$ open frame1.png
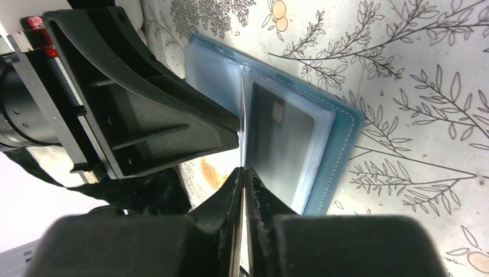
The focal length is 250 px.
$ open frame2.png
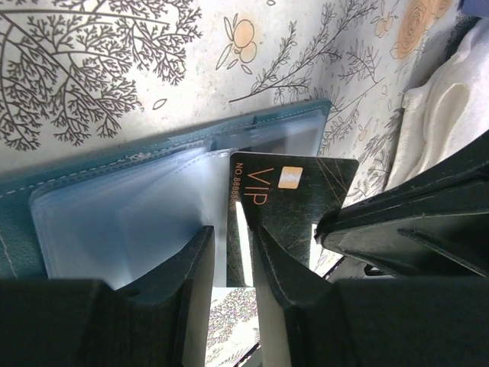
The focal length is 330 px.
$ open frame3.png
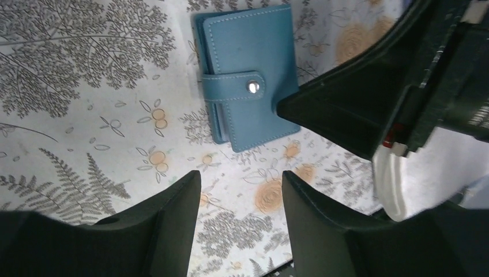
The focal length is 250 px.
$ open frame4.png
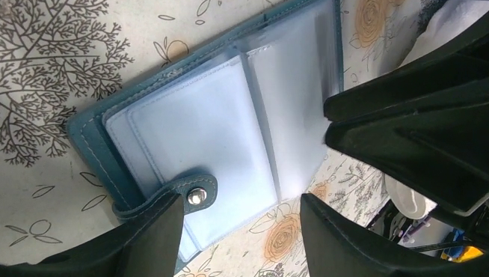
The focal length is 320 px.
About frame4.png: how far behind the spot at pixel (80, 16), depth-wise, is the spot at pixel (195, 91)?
about 1.2 inches

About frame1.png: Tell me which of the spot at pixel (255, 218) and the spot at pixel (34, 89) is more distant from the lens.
the spot at pixel (34, 89)

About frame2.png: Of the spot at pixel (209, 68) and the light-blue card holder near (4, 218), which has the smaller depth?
the light-blue card holder near (4, 218)

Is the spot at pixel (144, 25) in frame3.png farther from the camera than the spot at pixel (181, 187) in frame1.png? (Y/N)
N

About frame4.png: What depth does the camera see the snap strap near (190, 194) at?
about 6.0 inches

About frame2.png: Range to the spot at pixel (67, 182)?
about 3.7 inches

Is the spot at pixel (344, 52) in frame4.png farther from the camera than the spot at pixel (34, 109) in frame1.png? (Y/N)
Y

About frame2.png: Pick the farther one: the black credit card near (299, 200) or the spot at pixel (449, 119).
the spot at pixel (449, 119)

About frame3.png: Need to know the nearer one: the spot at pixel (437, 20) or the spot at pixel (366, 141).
the spot at pixel (437, 20)

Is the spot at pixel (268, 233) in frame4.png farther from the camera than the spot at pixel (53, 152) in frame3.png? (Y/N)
Y

